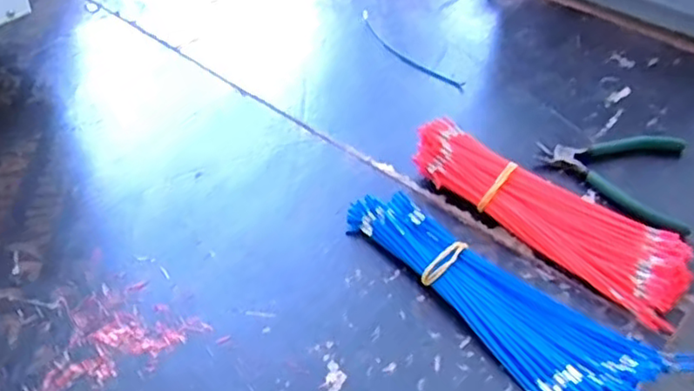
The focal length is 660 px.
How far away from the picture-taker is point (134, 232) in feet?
1.827

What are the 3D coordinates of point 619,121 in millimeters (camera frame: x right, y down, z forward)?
(289, -79, 708)

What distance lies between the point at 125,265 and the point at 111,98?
0.238m

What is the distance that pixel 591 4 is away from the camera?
87.5cm

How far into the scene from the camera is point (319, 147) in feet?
2.112

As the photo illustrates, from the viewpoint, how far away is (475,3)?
910mm

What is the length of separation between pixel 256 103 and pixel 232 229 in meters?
0.185

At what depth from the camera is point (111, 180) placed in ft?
1.979

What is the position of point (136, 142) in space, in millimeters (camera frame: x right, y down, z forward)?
(-208, -52, 642)

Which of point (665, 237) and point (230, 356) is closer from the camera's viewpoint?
point (230, 356)

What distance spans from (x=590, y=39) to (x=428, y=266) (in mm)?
467

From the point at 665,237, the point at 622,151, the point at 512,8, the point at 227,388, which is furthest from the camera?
the point at 512,8

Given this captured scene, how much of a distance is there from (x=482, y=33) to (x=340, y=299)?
0.477 m

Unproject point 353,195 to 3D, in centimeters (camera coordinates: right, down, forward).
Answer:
(0.6, 0.0, 58.9)

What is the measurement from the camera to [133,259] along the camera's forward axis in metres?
0.534

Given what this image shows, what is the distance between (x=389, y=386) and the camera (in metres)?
0.459

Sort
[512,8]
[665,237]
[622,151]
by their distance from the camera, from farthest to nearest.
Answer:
[512,8] > [622,151] > [665,237]

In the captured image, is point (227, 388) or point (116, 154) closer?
point (227, 388)

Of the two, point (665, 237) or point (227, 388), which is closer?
point (227, 388)

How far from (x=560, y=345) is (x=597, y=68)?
0.437 m

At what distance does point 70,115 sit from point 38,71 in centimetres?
9.3

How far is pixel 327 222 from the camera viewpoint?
56.7 centimetres

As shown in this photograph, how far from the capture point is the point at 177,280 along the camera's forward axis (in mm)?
520
